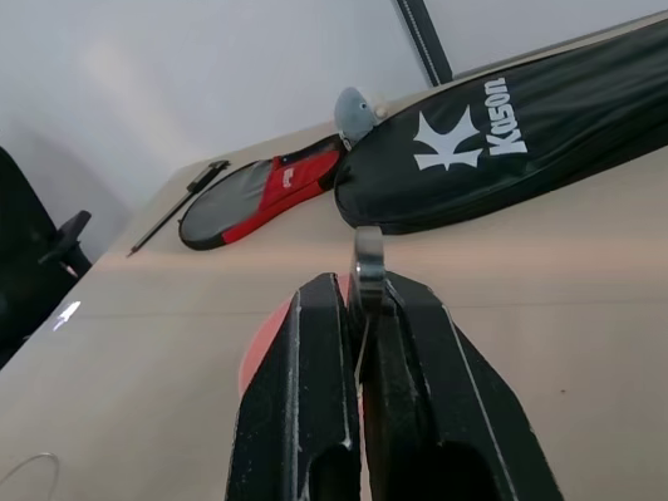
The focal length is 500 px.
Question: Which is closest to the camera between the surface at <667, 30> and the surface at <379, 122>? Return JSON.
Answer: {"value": "surface at <667, 30>"}

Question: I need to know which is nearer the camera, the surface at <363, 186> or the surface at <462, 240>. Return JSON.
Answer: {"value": "surface at <462, 240>"}

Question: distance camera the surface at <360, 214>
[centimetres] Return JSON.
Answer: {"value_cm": 51.1}

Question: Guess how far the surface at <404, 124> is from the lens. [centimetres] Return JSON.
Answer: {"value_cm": 59.0}

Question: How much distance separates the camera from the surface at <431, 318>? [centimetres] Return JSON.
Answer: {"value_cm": 7.5}

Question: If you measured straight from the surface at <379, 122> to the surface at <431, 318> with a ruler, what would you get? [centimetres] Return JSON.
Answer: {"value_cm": 57.7}

